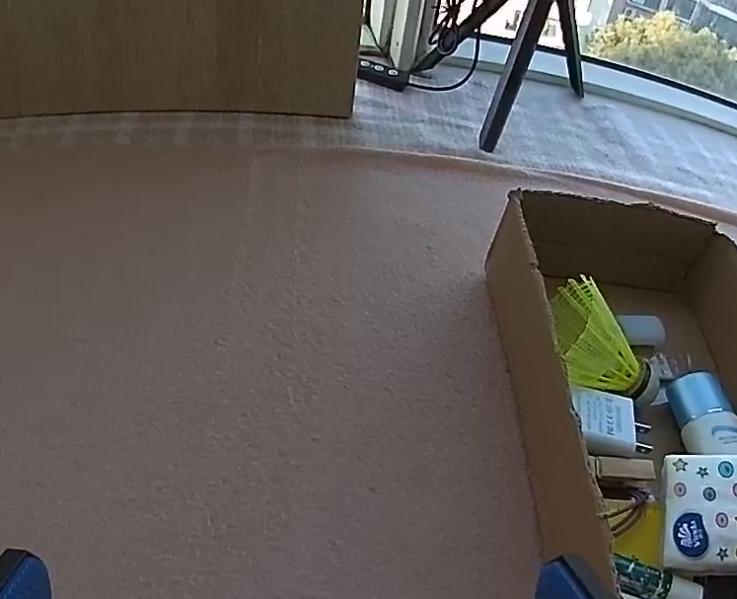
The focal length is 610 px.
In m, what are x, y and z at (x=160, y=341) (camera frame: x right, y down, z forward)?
(-0.111, 0.022, 0.313)

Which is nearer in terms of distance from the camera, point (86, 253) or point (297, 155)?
point (86, 253)

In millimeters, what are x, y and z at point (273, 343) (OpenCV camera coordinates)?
(-51, 24, 323)

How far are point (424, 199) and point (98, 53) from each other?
0.933 ft

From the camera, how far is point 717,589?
25.4cm

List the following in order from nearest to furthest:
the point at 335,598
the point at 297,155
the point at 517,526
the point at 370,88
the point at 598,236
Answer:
the point at 335,598 → the point at 517,526 → the point at 598,236 → the point at 297,155 → the point at 370,88

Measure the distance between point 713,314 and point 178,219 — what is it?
361 millimetres

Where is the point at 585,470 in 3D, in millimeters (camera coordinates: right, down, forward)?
(89, 66, 229)

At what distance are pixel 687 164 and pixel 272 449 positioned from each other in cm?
51.2

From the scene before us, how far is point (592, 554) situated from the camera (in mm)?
214

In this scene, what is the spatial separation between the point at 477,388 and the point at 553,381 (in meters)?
0.064

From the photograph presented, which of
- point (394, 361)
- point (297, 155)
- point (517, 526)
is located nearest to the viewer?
point (517, 526)

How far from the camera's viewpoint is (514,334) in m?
0.323

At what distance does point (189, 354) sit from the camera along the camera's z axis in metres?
0.311

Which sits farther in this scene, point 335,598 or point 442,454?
point 442,454

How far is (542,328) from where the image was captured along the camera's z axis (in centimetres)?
28.2

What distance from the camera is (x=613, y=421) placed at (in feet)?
0.946

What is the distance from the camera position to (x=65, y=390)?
0.932 ft

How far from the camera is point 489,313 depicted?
1.186 feet

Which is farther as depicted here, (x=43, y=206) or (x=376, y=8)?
(x=376, y=8)

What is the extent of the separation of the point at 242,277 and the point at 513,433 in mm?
177

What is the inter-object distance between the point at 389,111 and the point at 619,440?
0.338 meters

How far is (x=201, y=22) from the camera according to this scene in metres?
0.428
